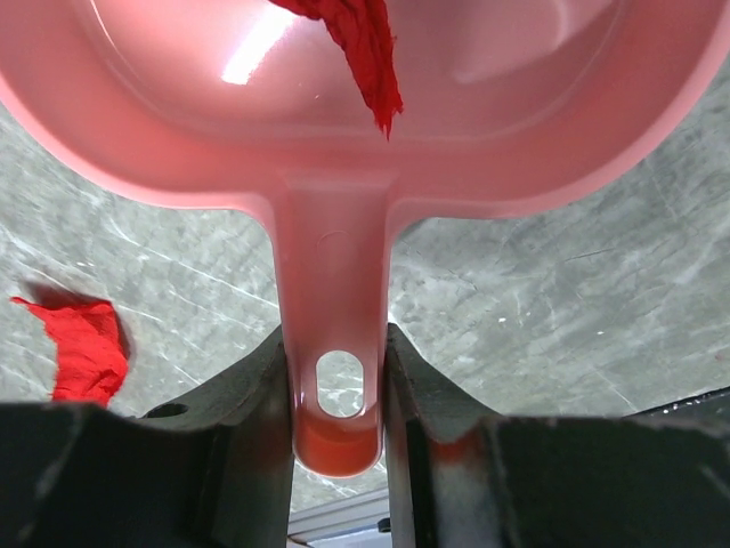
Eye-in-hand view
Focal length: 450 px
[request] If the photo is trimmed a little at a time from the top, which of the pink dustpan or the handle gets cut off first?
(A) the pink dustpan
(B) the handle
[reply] A
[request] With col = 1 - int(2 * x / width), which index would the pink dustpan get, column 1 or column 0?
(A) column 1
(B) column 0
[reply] A
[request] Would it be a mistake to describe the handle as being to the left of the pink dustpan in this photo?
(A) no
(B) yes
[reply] B
